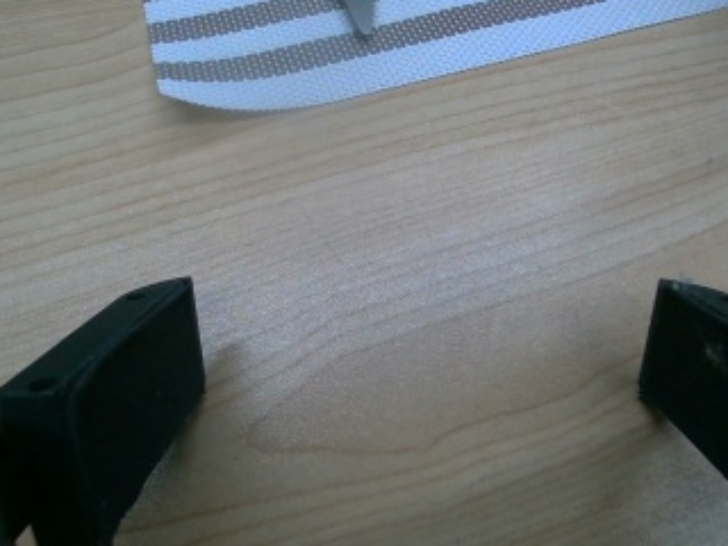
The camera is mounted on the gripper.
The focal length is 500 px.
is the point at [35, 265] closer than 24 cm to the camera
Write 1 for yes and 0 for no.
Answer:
1
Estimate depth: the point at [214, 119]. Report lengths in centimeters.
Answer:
It's about 13.1 cm away.
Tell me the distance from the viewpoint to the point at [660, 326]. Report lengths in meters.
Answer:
0.081 m, roughly.
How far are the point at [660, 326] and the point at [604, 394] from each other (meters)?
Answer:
~0.022 m
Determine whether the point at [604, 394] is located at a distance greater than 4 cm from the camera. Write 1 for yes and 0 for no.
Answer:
1
